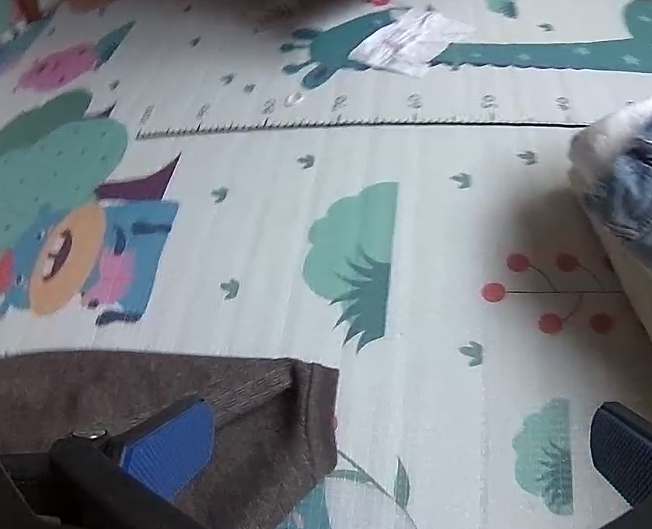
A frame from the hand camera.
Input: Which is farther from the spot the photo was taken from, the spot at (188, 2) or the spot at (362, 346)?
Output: The spot at (188, 2).
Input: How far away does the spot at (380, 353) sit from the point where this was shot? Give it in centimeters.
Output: Around 53.7 cm.
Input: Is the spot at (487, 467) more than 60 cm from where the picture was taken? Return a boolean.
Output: False
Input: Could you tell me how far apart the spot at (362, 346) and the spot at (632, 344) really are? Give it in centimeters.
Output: Around 26.1 cm.
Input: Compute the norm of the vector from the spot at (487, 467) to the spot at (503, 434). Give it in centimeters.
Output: Around 3.4 cm.
